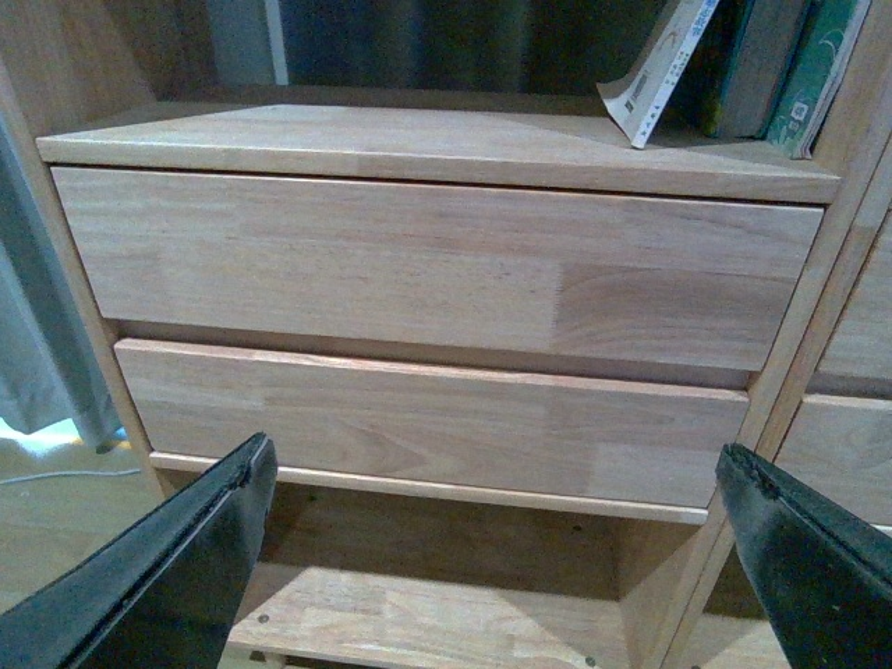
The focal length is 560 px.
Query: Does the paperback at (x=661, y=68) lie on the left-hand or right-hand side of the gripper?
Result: right
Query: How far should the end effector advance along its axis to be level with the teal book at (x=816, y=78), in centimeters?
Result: 33.0
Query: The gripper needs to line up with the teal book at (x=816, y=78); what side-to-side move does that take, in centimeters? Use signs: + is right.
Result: 24.0
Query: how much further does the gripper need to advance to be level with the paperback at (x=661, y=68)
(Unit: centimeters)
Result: 35.5
